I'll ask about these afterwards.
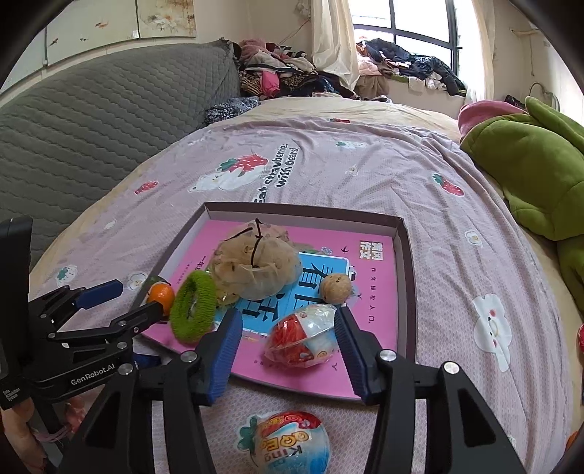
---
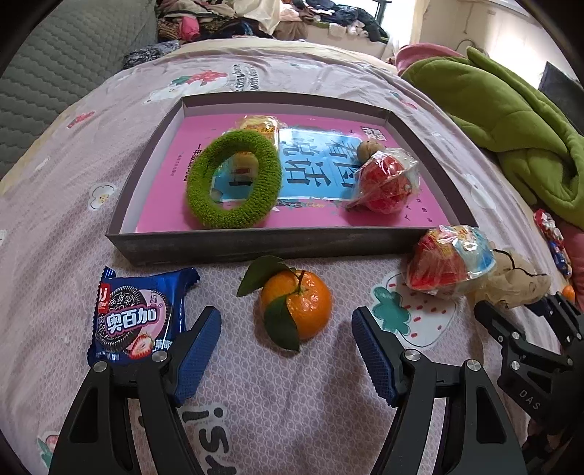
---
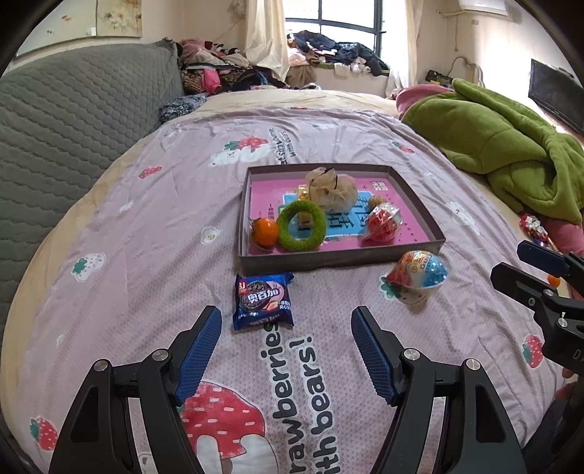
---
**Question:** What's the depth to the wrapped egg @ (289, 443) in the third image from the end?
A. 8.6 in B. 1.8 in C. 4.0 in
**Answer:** C

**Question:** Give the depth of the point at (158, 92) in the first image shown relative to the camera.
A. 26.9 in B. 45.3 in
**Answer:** A

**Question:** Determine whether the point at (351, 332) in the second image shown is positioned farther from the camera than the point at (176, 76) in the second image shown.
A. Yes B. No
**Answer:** B

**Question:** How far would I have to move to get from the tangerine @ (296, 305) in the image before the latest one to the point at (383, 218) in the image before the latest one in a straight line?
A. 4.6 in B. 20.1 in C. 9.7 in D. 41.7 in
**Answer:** A

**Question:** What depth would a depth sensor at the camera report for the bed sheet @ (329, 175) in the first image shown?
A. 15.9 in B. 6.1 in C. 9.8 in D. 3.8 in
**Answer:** A

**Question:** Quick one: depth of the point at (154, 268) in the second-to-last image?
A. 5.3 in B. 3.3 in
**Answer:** A

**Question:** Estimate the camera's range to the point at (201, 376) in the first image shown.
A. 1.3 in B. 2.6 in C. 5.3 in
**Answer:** B

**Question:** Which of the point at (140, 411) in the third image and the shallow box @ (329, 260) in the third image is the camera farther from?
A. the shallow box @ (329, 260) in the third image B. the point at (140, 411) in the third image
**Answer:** A

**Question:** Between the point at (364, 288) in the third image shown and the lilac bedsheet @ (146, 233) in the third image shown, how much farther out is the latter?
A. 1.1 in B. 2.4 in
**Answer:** B

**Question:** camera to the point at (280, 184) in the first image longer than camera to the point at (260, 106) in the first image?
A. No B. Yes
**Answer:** A

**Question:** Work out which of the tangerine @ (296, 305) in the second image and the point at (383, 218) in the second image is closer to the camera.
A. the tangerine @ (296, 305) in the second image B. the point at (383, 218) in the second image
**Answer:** A

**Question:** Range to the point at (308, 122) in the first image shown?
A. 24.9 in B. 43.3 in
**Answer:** A

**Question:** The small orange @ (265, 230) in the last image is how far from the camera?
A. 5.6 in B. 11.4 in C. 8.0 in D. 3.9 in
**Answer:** B

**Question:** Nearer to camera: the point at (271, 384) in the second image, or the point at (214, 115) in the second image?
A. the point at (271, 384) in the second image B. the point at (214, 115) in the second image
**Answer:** A

